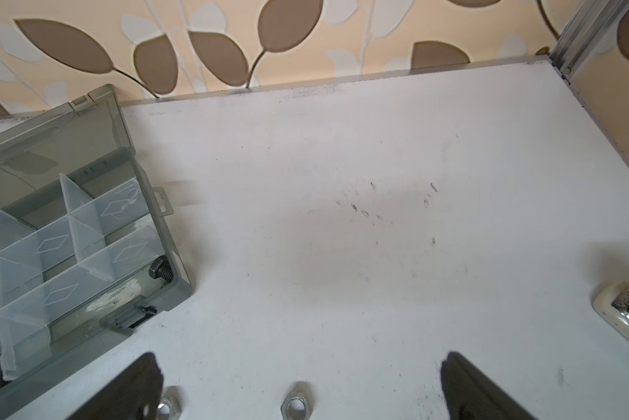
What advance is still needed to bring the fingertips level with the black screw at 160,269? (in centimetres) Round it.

Depth-wise, along the approach, the black screw at 160,269 lies in front of the fingers by 18 cm.

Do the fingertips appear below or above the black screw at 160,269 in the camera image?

The fingertips appear below the black screw at 160,269 in the camera image.

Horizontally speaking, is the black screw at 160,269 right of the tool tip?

no

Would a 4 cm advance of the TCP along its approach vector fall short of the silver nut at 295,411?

yes

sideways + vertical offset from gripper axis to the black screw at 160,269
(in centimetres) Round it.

To line the gripper up with the black screw at 160,269 in its own frame, it should move 15 cm left and 10 cm down.

